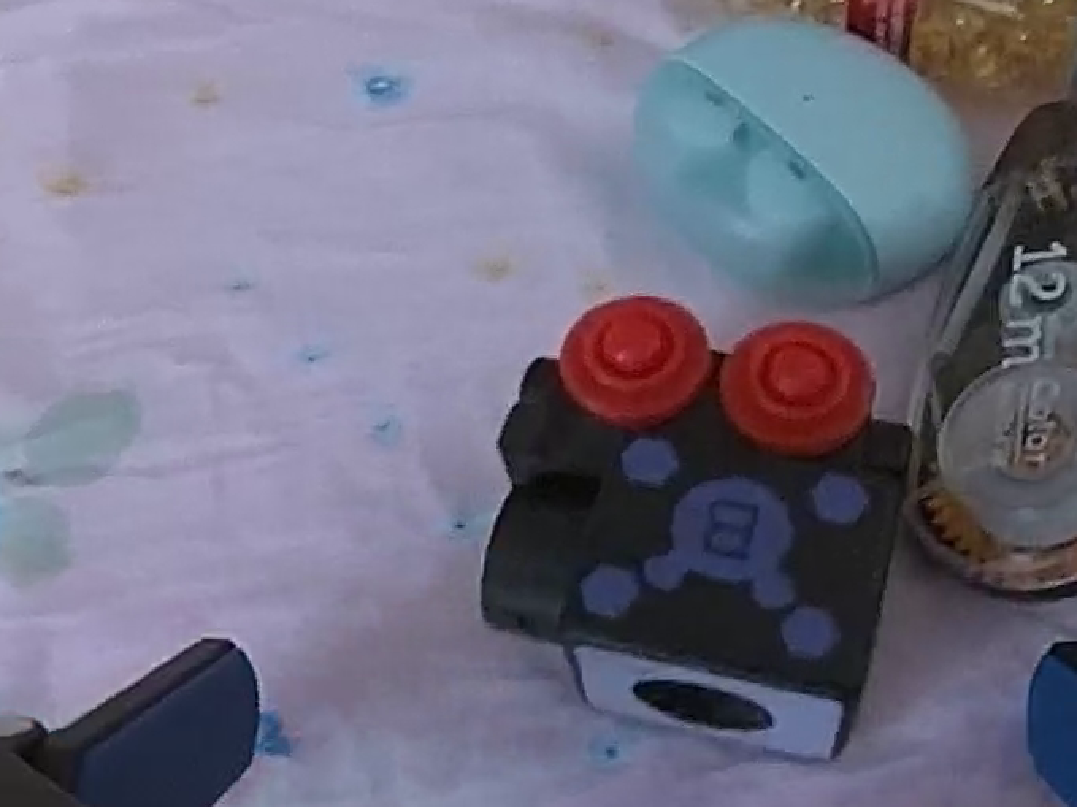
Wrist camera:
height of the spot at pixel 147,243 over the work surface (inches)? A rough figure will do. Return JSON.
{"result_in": 0}
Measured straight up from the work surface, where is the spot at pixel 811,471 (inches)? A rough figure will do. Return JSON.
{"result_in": 1}
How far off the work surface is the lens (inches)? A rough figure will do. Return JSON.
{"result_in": 6}
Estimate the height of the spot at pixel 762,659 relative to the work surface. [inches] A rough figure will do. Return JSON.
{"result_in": 1}
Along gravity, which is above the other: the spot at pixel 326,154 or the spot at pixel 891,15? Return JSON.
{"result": "spot at pixel 891,15"}
